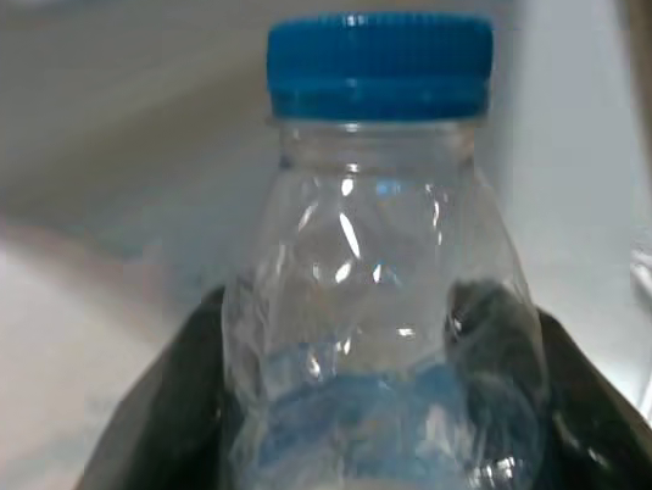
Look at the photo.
What's the distance to point column 195, row 319 from the camera position? In metres, please. Answer: 0.075 metres
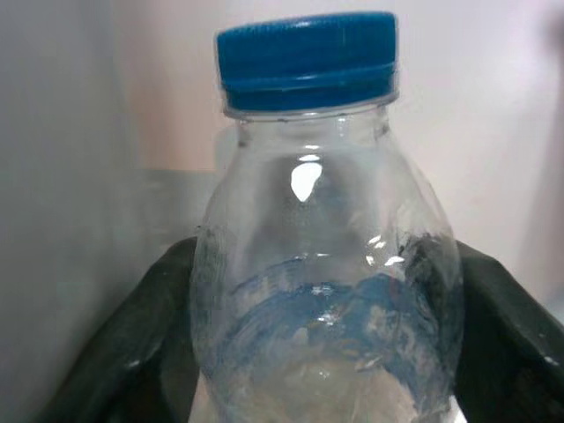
What's the distance to point column 114, row 314 from the camera position? In metres, please. Answer: 0.063 metres
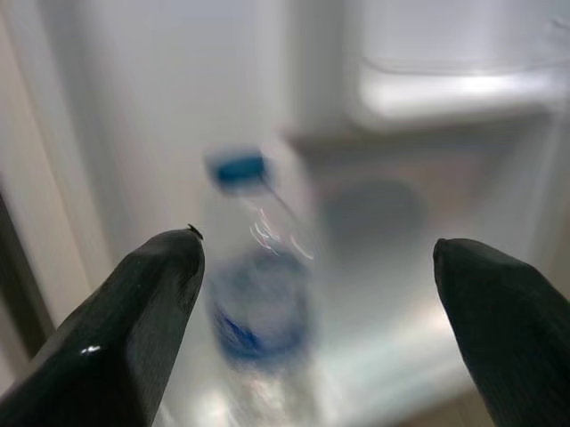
What's the distance to point column 100, row 121 from the camera position? In metres, please. Answer: 0.195 metres
